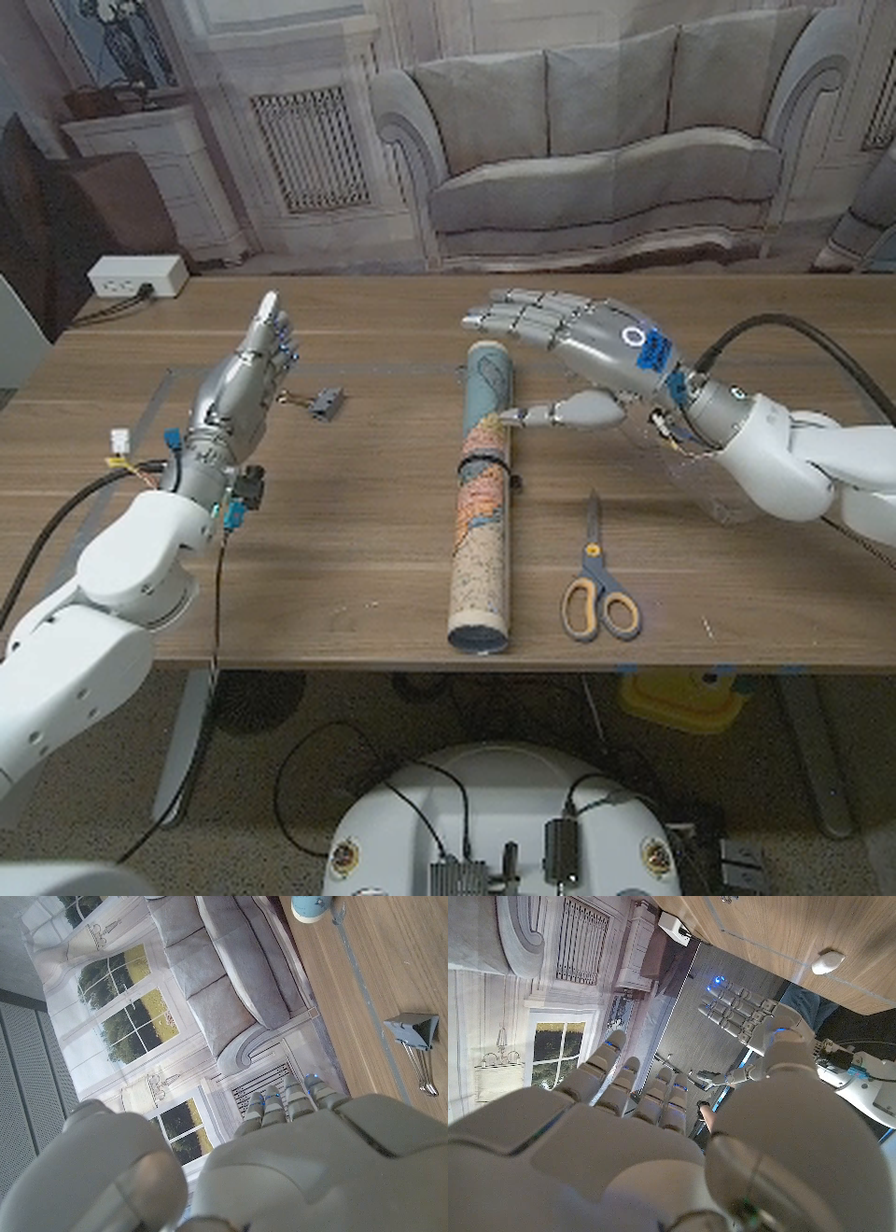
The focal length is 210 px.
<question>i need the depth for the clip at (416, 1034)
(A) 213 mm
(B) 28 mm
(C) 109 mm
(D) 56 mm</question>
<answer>A</answer>
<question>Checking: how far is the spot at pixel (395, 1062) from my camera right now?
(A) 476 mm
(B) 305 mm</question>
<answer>B</answer>
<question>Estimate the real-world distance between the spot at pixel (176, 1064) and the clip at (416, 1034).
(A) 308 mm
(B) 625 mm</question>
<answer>B</answer>
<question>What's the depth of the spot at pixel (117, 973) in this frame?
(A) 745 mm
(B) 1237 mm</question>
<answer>A</answer>
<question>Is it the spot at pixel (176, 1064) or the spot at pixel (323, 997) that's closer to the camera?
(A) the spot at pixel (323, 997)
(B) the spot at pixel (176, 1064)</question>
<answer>A</answer>
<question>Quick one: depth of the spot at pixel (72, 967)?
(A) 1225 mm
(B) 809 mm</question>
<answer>B</answer>
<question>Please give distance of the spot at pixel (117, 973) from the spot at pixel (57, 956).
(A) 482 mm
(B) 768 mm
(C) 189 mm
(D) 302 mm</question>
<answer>D</answer>
